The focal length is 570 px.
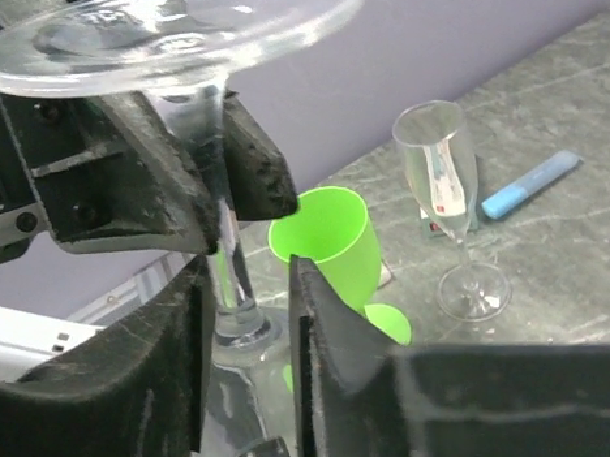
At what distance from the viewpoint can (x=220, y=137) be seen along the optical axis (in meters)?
0.109

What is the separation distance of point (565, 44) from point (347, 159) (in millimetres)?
333

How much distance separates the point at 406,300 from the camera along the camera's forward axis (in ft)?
1.896

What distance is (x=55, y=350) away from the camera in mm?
423

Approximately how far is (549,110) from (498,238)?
211 millimetres

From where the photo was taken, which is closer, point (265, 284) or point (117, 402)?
point (117, 402)

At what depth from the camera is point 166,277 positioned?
0.726 m

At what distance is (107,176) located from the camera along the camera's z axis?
152mm

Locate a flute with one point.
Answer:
(443,177)

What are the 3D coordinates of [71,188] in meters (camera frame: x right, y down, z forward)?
(-0.067, -0.012, 0.157)

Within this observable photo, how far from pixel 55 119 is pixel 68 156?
0.011 meters

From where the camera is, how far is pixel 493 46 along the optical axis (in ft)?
2.554

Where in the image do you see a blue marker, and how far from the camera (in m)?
(529, 186), 0.605 m

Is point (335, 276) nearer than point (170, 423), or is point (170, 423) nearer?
point (170, 423)

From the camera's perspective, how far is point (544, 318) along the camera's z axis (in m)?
0.516

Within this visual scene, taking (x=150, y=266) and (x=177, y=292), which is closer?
(x=177, y=292)

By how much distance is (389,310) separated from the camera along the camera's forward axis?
574 millimetres

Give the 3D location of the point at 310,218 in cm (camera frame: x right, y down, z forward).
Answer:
(0.4, -0.9, 47.8)

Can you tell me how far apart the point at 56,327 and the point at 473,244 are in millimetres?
408
